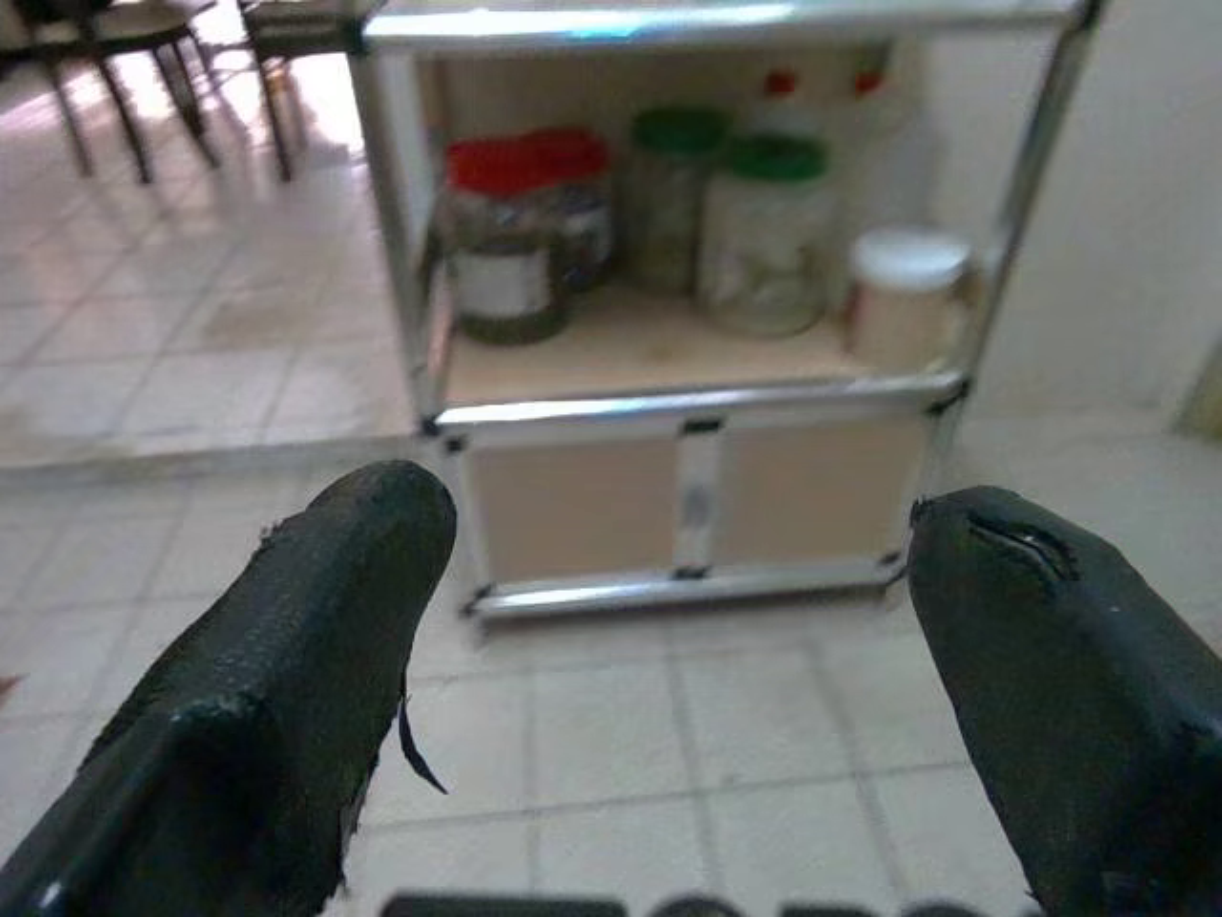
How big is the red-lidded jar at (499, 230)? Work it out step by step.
Physical span ≈ 21.7 cm
Opposite edges: (489, 138), (513, 343)
Span in pixels = √((513 − 489)² + (343 − 138)²) = 206 px
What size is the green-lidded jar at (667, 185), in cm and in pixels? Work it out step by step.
Physical span ≈ 21.0 cm
Opposite edges: (646, 287), (684, 108)
Span in pixels = √((684 − 646)² + (287 − 108)²) = 183 px
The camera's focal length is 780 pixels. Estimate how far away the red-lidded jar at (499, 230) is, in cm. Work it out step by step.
Distance = focal length × physical span ÷ span in pixels = 780 × 21.7 ÷ 206 = 82.2 cm
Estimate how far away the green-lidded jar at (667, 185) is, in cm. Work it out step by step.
Distance = focal length × physical span ÷ span in pixels = 780 × 21.0 ÷ 183 = 89.5 cm
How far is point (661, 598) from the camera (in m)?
0.982
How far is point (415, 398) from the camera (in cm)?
77.4
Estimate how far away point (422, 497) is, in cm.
9.2
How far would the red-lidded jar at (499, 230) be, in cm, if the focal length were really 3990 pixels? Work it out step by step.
Distance = focal length × physical span ÷ span in pixels = 3990 × 21.7 ÷ 206 = 420.3 cm
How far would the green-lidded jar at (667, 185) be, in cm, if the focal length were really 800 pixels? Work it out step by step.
Distance = focal length × physical span ÷ span in pixels = 800 × 21.0 ÷ 183 = 91.8 cm
